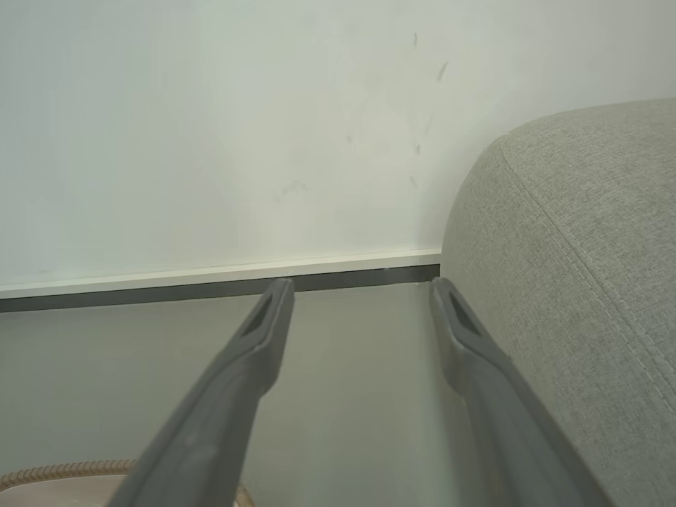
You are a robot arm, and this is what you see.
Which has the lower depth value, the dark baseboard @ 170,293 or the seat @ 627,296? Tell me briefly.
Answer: The seat, it seems.
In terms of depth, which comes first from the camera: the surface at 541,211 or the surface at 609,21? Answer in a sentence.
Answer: I'd say the surface at 541,211.
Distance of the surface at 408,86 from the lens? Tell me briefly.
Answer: Roughly 41.7 cm from the viewpoint.
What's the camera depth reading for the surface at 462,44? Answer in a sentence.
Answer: The depth is 38.4 cm.
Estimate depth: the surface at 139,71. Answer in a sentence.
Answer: I'd say 44.0 cm.
